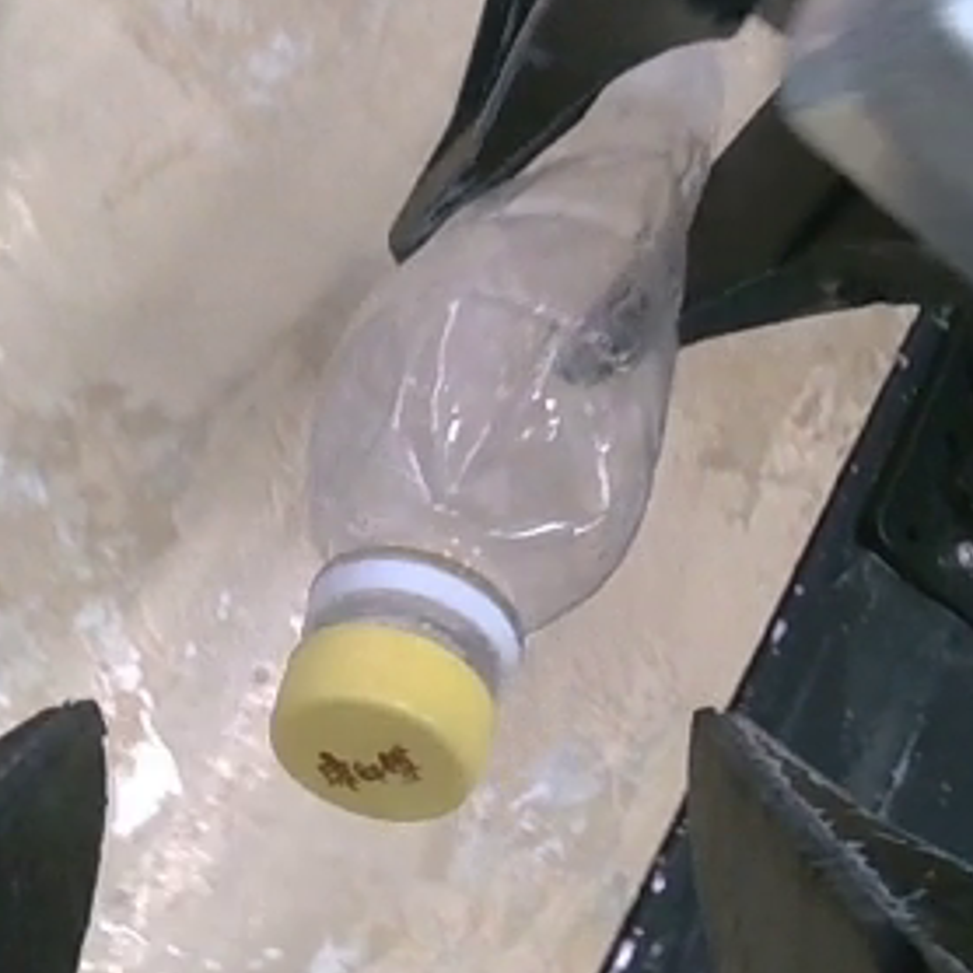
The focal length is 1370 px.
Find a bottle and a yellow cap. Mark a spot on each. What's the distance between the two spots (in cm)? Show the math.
Bottle: pixel (495, 393), depth ≈ 20.3 cm
Yellow cap: pixel (386, 715), depth ≈ 17.9 cm
Offset across the image ≈ 4.7 cm
Depth offset = 20.3 - 17.9 = 2.4 cm
Total distance = √(offset across the image² + depth offset²) = √(4.7² + 2.4²) = 5.3 cm
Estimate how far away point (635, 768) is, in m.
0.41
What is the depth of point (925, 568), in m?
0.46
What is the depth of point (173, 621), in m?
0.35
